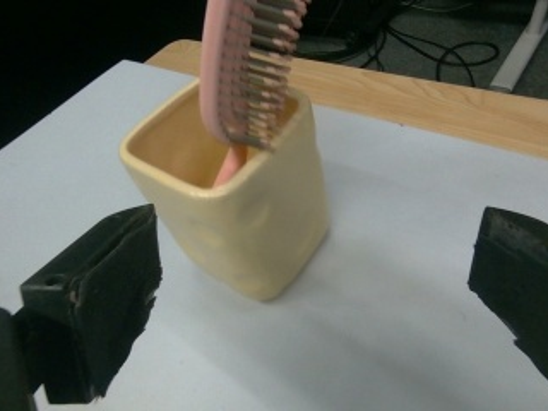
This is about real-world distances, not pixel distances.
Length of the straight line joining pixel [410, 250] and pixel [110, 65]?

Approximately 1.250 m.

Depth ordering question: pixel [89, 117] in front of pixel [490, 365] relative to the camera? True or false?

False.

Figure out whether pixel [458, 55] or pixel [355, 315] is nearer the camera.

Pixel [355, 315].

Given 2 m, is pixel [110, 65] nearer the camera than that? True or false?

True.

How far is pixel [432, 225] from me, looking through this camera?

Approximately 0.250 m.

